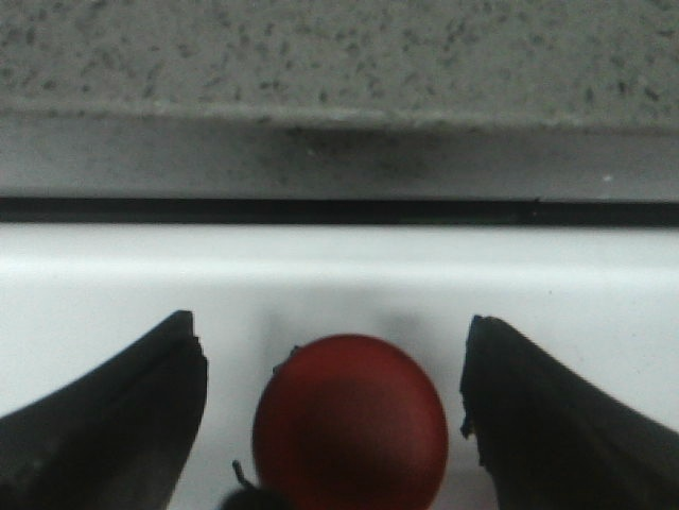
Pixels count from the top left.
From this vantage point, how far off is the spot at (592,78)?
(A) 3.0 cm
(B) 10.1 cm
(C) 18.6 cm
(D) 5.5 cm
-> (B)
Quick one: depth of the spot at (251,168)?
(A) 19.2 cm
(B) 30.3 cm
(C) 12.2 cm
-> (C)
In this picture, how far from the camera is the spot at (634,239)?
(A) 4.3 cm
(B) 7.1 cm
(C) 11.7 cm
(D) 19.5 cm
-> (D)
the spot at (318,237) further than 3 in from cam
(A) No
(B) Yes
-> (B)
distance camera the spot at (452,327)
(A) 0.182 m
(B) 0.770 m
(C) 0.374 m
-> (A)
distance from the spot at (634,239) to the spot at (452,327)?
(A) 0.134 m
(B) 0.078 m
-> (B)
